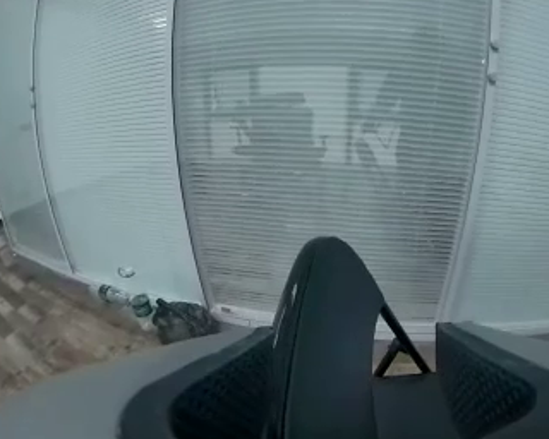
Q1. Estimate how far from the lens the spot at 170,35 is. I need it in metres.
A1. 0.867 metres.

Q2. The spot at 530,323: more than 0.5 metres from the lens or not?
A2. Yes.

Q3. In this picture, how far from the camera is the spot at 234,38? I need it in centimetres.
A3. 80.2 centimetres.

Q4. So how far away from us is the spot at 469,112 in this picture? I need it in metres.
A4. 0.627 metres.

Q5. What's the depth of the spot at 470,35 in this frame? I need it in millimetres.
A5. 533 millimetres.

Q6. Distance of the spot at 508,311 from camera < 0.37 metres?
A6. No.

